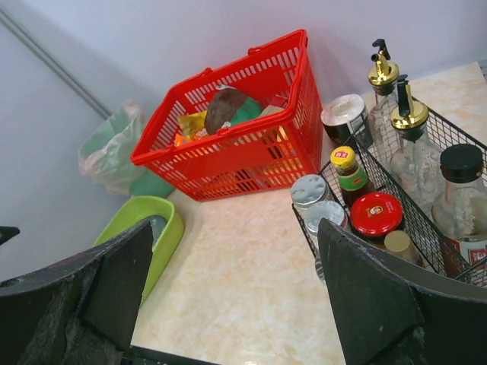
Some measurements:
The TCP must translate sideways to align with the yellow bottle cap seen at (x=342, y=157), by 14.1cm right.
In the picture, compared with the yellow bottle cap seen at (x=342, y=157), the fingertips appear lower.
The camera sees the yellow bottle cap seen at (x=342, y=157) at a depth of 40.9cm.
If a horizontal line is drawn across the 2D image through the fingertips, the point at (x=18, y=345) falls below it.
